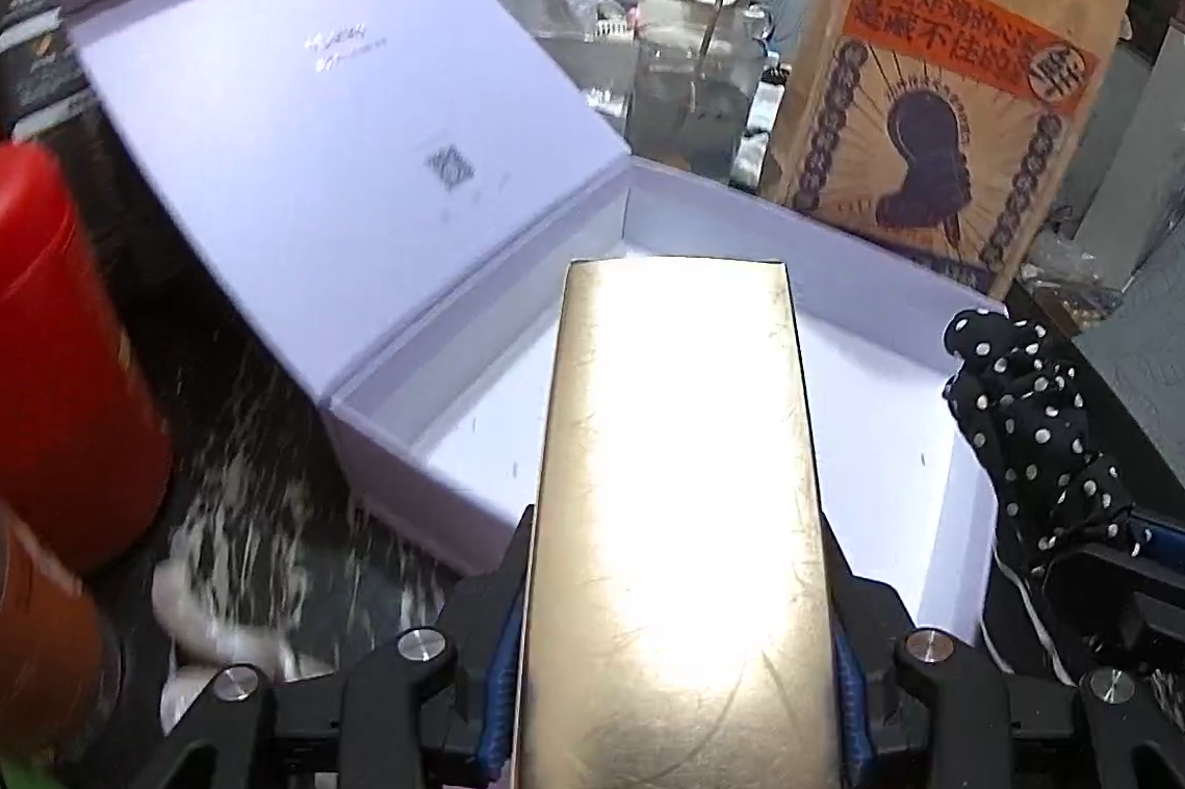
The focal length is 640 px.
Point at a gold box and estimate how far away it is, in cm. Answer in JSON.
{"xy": [679, 624], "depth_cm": 8.4}
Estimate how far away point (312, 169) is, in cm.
21.6
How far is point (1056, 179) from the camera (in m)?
0.294
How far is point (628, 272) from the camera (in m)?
0.123
